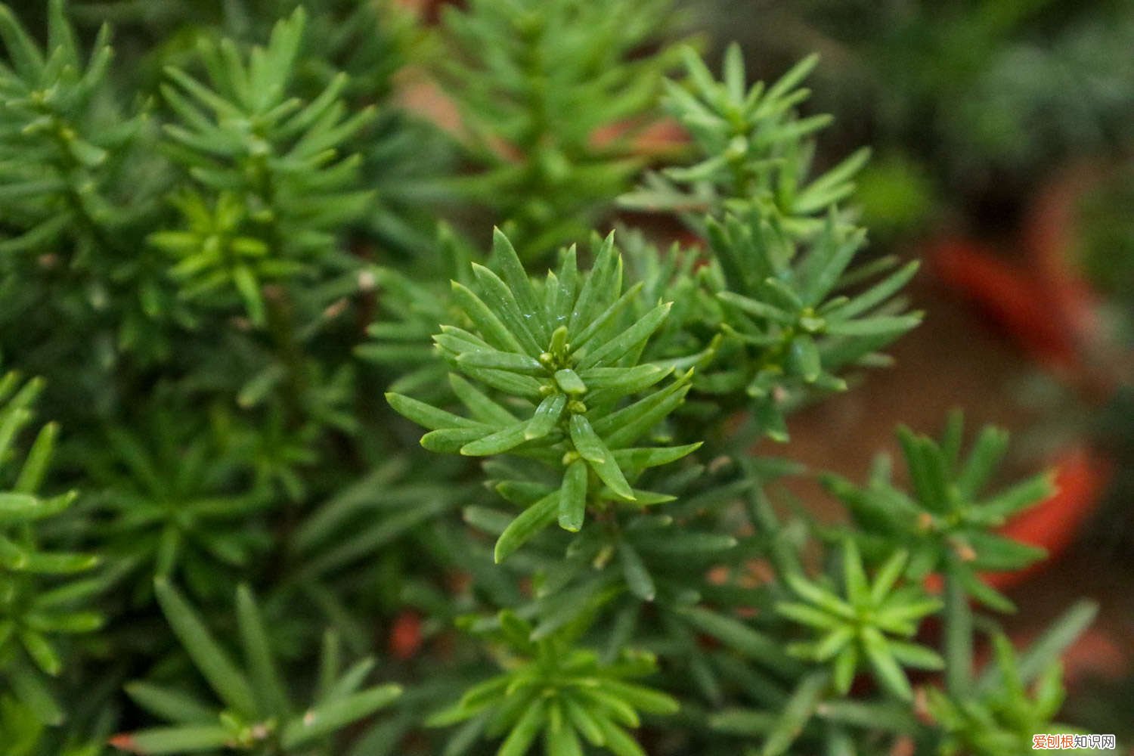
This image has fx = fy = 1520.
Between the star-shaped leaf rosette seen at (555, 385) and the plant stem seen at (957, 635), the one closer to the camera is the star-shaped leaf rosette.
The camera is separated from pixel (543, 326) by 22 cm.
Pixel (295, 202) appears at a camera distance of 26 cm.
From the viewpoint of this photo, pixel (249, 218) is 26 cm away.
